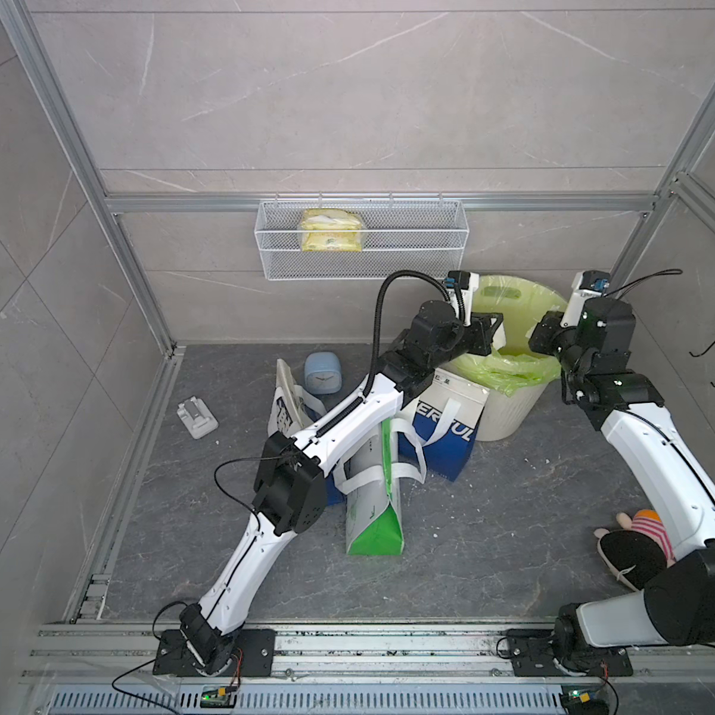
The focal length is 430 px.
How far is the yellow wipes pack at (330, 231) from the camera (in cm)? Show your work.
Actual size ≈ 12.1 cm
Edge pixels: (301, 231), (360, 231)
Size in pixels = 360 − 301 = 59 px
Depth = focal length × actual size ÷ size in pixels = 430 × 12.1 ÷ 59 = 88.2 cm
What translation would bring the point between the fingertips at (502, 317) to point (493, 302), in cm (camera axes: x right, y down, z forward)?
3.5, -5.5, 16.2
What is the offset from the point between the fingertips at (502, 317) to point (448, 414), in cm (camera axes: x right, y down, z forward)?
-9.6, 18.3, 2.3
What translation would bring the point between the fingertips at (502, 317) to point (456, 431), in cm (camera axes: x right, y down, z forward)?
-7.7, 21.7, 4.2
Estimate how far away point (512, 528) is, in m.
0.893
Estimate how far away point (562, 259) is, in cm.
106.0
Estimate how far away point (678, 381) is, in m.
0.929
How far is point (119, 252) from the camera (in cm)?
100.8
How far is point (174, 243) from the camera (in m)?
1.026
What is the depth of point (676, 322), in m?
0.928
